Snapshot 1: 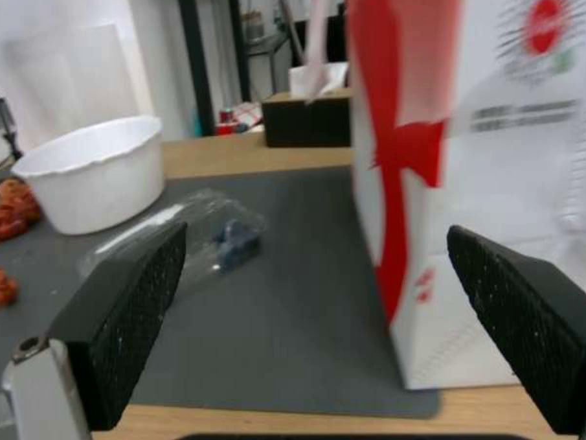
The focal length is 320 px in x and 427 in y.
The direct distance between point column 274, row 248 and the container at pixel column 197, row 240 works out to 11 centimetres.
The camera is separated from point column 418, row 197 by 19 centimetres.
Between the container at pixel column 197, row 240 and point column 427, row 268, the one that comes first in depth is point column 427, row 268.
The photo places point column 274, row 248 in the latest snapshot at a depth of 41 centimetres.
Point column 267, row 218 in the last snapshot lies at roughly 46 centimetres from the camera.
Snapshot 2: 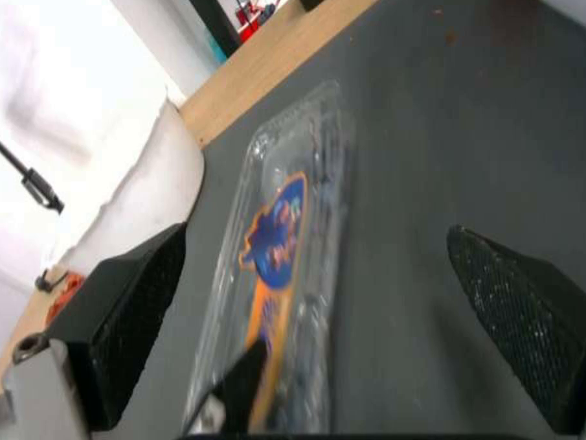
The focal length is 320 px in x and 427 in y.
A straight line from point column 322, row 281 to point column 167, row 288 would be 13 centimetres long.
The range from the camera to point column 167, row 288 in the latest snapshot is 10 centimetres.
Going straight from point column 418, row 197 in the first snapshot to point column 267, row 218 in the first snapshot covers 29 centimetres.
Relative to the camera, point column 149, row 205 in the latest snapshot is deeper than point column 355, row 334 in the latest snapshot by 16 centimetres.
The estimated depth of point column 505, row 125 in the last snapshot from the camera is 19 centimetres.
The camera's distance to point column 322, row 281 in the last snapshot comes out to 21 centimetres.
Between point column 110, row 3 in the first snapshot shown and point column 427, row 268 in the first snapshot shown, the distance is 83 centimetres.
